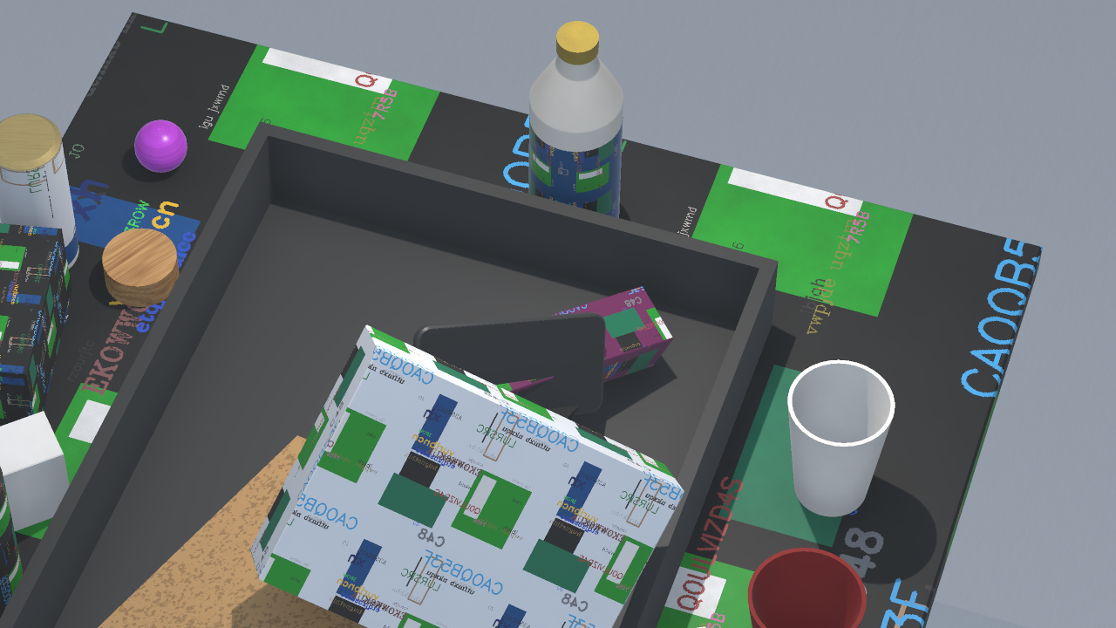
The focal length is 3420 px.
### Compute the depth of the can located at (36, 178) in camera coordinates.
2.44 metres

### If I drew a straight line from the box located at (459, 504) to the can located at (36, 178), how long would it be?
0.45 metres

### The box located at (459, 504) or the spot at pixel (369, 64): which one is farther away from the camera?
the spot at pixel (369, 64)

